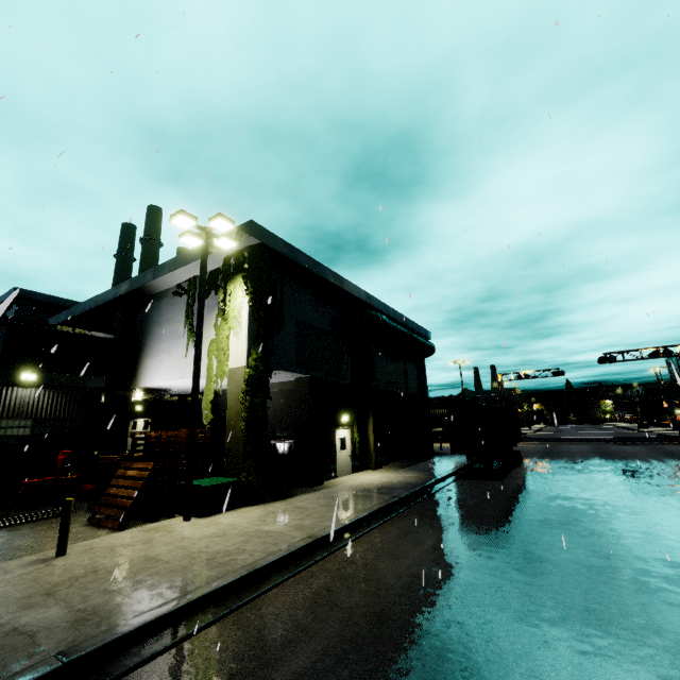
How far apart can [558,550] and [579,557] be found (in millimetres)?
448

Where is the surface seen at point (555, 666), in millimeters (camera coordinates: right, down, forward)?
(2573, 3908, 4066)

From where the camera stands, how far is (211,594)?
5.70 metres

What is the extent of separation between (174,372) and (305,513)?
9552 mm

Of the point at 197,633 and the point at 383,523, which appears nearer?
the point at 197,633

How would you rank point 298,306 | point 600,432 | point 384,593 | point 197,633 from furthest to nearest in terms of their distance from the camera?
point 600,432, point 298,306, point 384,593, point 197,633

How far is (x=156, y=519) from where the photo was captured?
10805mm

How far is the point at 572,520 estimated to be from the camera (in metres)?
9.77

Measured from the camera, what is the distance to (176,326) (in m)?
16.7

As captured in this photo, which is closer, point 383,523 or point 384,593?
point 384,593

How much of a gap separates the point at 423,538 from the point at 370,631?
14.1ft

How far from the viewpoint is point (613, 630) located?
15.4 ft

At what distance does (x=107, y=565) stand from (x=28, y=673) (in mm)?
3473

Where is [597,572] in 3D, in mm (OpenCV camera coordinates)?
(4905, 4420, 6473)

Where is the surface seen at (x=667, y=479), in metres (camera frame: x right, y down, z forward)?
(14.56, 6.21, 15.10)

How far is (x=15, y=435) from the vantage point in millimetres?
14281

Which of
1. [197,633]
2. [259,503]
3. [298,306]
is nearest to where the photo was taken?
[197,633]

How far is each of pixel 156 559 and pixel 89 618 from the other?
7.62ft

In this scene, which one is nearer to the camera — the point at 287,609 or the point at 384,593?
the point at 287,609

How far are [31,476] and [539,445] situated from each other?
40646 millimetres

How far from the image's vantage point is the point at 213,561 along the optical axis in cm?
702

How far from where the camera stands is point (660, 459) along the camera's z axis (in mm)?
21703

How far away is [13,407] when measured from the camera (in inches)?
561
